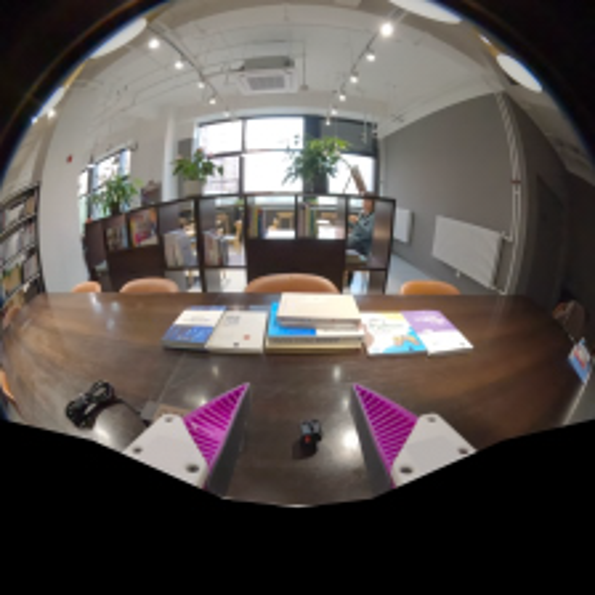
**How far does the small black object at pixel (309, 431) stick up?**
2.1in

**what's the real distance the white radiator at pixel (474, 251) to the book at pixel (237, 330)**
126.6in

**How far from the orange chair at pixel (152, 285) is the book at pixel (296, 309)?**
33.4in

